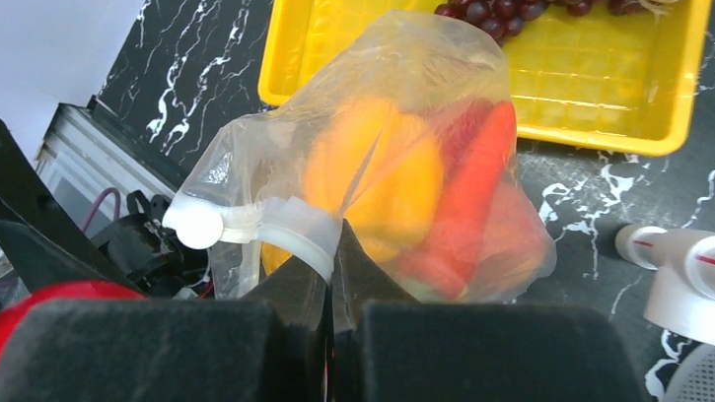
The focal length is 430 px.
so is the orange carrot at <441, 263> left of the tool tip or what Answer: no
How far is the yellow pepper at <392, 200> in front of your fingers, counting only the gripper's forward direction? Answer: approximately 1.4 cm
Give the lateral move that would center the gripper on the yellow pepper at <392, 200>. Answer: right: 2.3 cm
